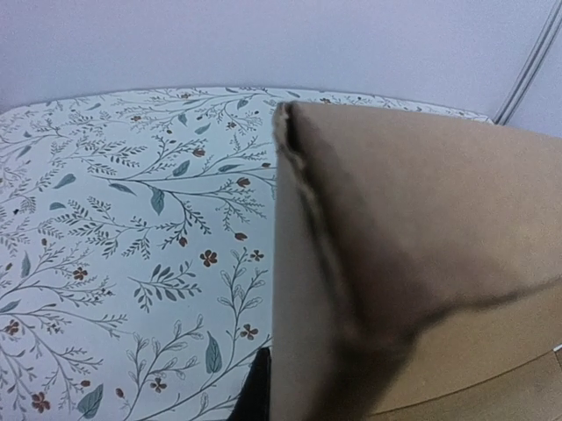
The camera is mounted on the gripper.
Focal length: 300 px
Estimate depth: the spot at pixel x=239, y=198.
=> 325 mm
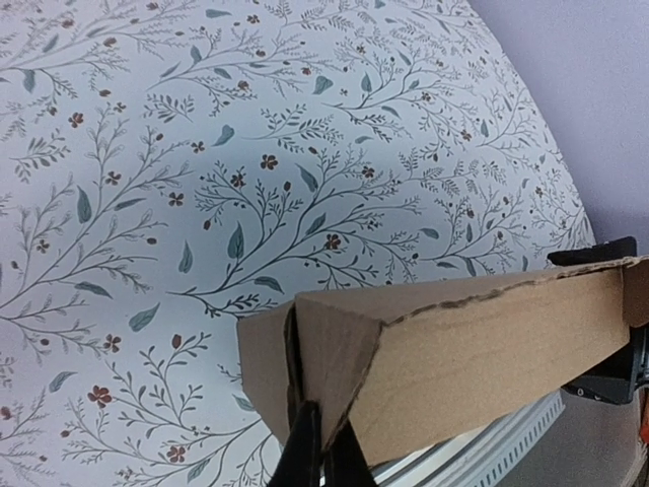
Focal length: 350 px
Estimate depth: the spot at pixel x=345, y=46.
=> 395 mm
